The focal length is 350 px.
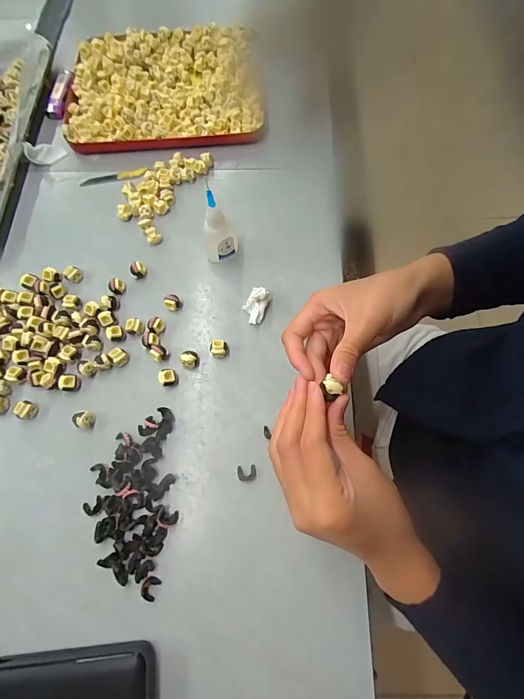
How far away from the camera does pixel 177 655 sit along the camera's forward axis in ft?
0.87

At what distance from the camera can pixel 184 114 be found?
42.5 cm

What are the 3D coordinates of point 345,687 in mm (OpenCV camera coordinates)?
(60, 245, 262)

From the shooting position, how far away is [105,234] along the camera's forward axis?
384mm

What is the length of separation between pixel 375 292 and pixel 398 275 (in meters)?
0.03

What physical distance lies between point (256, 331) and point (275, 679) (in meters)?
0.27

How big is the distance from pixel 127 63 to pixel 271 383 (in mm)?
464

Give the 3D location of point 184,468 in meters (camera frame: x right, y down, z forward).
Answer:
(-0.068, 0.104, 0.307)

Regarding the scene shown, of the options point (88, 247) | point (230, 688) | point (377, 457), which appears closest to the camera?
point (230, 688)

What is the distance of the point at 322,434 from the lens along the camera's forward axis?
0.746 feet

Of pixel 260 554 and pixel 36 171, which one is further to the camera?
pixel 36 171

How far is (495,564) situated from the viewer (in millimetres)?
248

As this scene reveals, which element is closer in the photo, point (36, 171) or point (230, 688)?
point (230, 688)

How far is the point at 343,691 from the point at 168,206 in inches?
18.13

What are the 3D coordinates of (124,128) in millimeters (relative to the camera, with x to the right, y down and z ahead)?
(-163, -263, 405)

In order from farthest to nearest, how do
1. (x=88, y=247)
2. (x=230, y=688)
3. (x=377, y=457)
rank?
(x=377, y=457)
(x=88, y=247)
(x=230, y=688)

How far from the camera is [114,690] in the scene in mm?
244

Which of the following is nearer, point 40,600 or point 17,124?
point 40,600

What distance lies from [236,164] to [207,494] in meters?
0.36

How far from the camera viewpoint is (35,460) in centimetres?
30.9

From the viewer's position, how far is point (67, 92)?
1.467 ft

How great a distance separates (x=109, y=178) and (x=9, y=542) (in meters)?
0.39

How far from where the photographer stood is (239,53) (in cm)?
44.5
